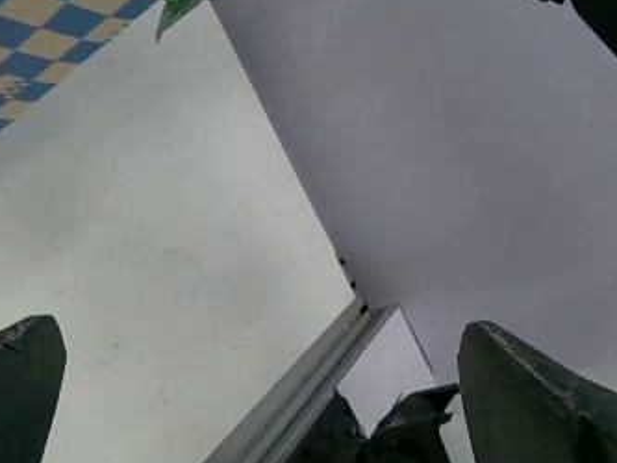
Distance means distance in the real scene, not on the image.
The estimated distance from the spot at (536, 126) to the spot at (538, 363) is 25.1 inches.
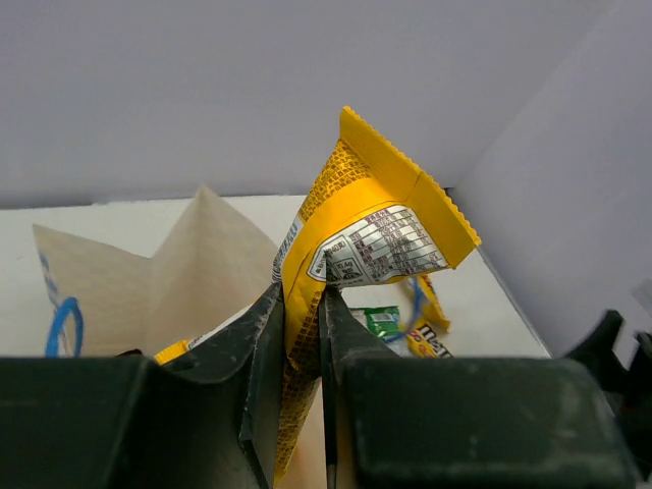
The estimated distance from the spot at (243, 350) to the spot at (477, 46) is 25.8 inches.
